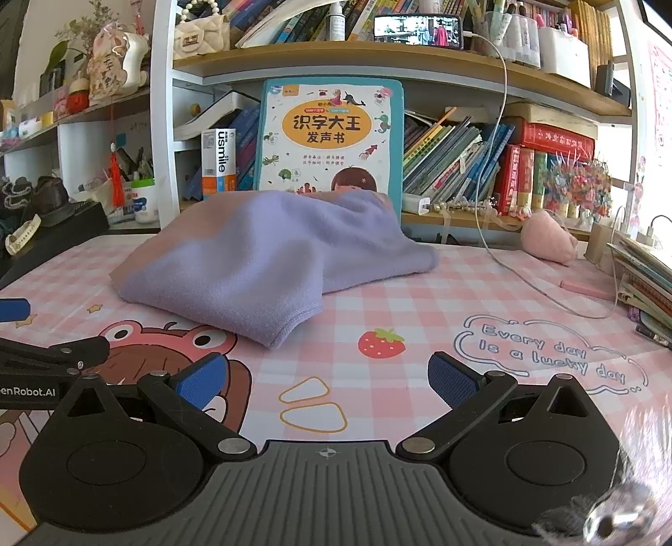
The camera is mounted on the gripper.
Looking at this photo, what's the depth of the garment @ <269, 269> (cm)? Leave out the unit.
27.8
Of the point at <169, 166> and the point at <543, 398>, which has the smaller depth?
point at <543, 398>
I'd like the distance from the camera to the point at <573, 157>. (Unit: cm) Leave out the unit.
45.3
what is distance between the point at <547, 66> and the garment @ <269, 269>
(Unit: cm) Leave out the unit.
54.6
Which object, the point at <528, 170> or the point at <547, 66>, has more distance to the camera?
point at <528, 170>
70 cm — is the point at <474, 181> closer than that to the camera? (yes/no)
yes
